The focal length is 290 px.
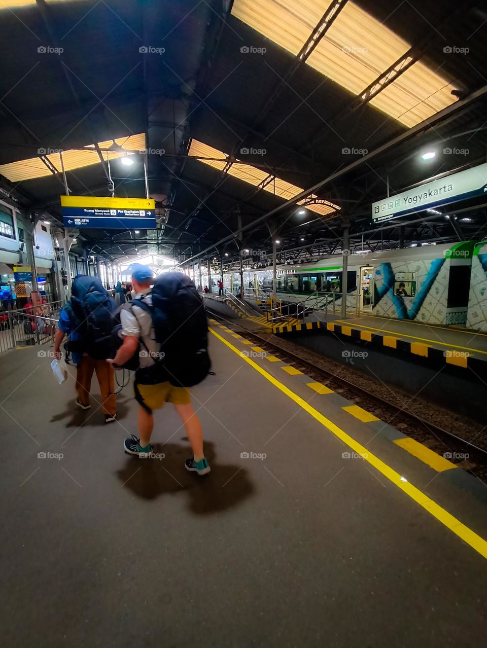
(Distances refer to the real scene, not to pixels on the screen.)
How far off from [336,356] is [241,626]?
8.55 meters

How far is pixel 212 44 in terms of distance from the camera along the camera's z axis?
6.08 meters

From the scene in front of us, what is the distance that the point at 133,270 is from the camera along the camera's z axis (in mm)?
2438

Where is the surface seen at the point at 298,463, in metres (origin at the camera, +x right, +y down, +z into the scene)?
(0.48, 1.24, 2.52)

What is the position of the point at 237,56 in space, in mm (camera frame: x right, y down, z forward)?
(-138, -5844, 6230)

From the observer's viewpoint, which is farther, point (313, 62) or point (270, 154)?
point (270, 154)

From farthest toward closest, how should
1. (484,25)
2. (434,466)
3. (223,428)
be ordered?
1. (484,25)
2. (223,428)
3. (434,466)

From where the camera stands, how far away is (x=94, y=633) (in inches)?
51.6

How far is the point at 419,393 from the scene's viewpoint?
654 centimetres

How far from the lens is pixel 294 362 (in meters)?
7.76

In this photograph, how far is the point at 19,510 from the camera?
6.58 feet

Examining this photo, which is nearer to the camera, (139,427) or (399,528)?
(399,528)

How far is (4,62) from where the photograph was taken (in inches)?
214

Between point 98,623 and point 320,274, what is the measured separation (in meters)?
15.3

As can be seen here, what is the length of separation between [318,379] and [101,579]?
5.65 meters

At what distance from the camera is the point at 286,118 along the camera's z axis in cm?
760

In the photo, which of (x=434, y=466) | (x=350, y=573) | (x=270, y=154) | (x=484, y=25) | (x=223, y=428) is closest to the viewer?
(x=350, y=573)

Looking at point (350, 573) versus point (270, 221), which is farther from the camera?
point (270, 221)

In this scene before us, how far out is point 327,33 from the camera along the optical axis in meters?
5.23

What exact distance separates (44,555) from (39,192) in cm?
1422

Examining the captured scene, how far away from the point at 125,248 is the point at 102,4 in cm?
3040

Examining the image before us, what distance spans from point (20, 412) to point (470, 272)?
461 inches

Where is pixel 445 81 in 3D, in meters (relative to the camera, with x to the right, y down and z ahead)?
(3.71, -4.46, 5.24)
